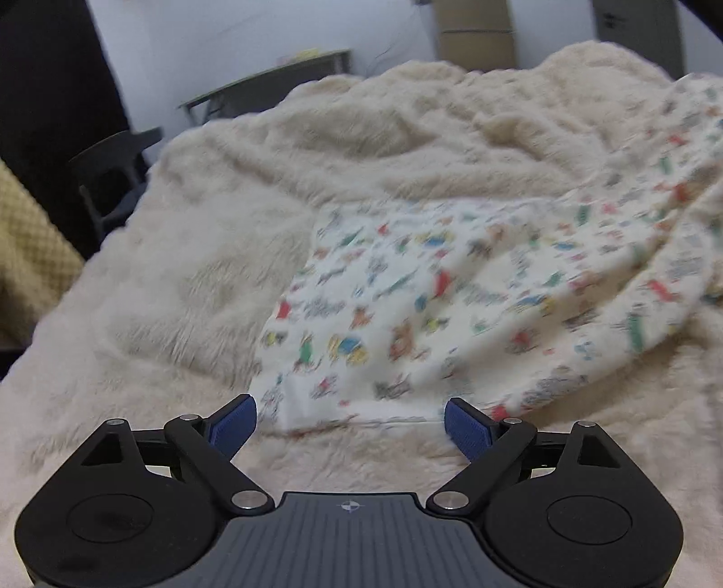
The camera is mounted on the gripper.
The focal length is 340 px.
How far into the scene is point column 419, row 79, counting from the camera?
83.1cm

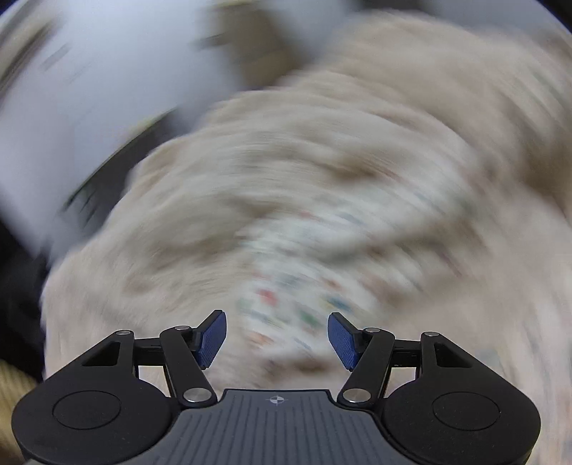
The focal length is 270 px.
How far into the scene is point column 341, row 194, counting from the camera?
30.8cm

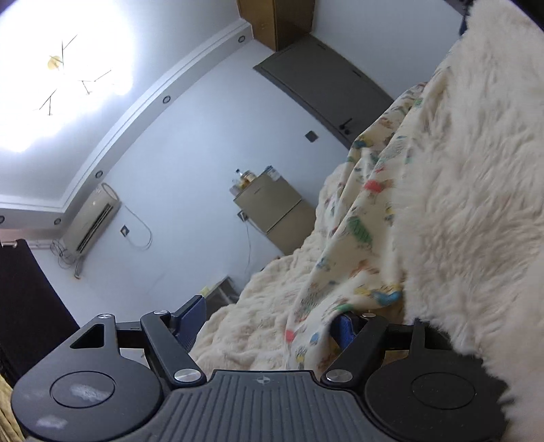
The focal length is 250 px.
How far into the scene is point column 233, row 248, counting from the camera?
217.6cm

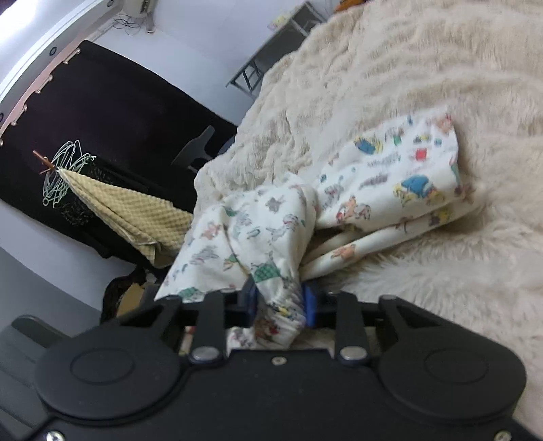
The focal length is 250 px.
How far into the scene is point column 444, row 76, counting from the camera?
16.0cm

